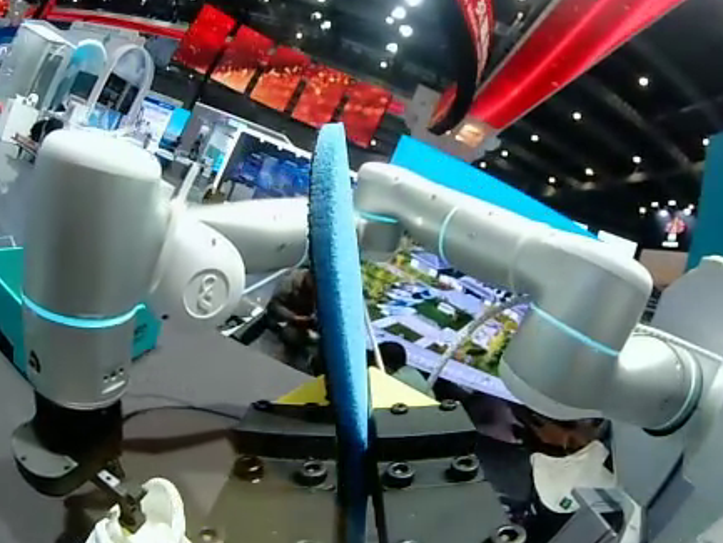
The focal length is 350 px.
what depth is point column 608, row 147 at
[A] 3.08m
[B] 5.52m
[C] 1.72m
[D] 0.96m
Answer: [B] 5.52m
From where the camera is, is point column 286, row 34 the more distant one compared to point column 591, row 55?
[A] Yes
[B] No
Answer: [A] Yes
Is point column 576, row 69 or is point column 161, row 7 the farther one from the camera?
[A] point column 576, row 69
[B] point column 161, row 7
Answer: [B] point column 161, row 7
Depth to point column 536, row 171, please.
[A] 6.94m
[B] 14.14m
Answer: [A] 6.94m
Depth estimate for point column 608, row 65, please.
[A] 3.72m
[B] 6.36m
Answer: [A] 3.72m
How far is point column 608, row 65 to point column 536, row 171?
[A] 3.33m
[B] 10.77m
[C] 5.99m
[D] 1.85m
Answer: [A] 3.33m
